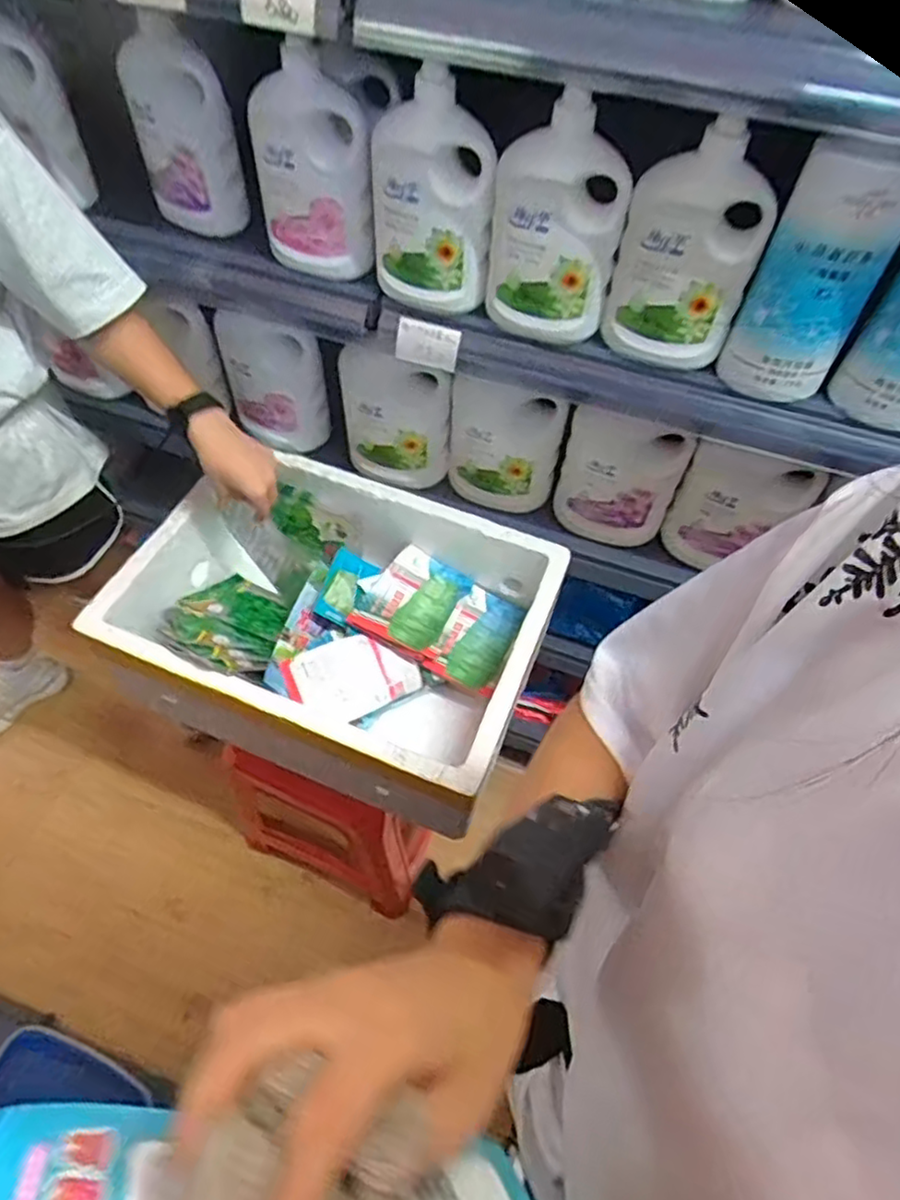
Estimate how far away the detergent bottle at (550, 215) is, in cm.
65.9
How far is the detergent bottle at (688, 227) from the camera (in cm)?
64.2
